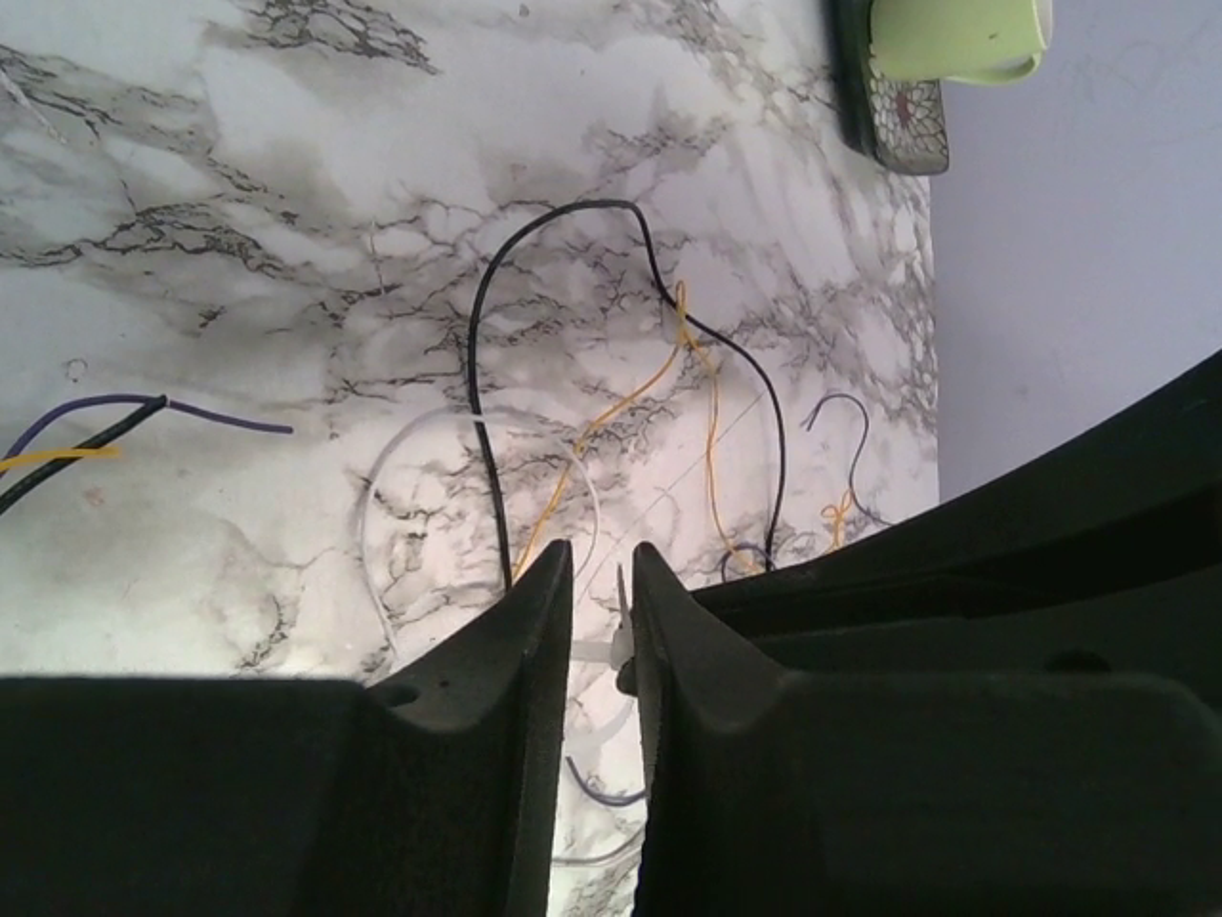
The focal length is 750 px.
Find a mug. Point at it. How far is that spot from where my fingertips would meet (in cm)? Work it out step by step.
Where the fingertips would meet: at (578, 551), depth ≈ 15.0 cm
Mug: at (990, 42), depth ≈ 49.5 cm
Forward = object depth - fingertip depth = 49.5 - 15.0 = 34.5 cm
Right of the fingertips ≈ 26.0 cm
Down from the fingertips ≈ -29.7 cm
Straight-line distance = √(forward² + right² + down²) = √(34.5² + 26.0² + (-29.7)²) = 52.4 cm
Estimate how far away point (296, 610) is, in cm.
19.9
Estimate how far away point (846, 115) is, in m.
0.52
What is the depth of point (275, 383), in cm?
19.6
